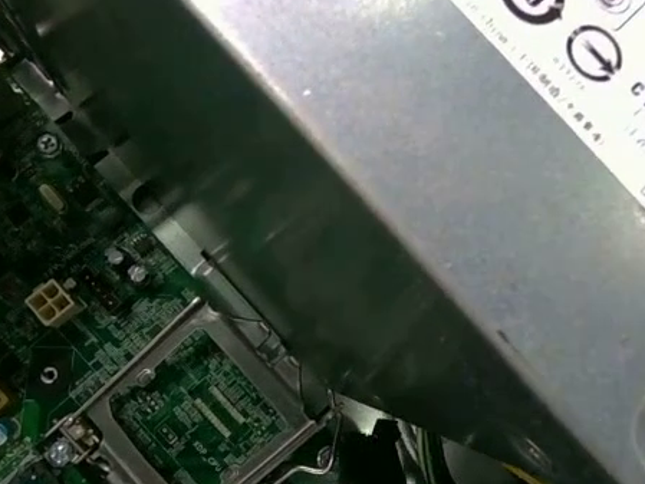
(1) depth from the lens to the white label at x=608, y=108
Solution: 5.2 centimeters
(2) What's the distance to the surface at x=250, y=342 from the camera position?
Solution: 18.2 centimeters
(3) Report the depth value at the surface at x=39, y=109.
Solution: 18.3 centimeters
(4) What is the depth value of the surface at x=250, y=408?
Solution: 17.8 centimeters
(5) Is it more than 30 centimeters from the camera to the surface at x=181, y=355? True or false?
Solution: false
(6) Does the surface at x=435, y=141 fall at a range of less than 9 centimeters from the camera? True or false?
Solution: true
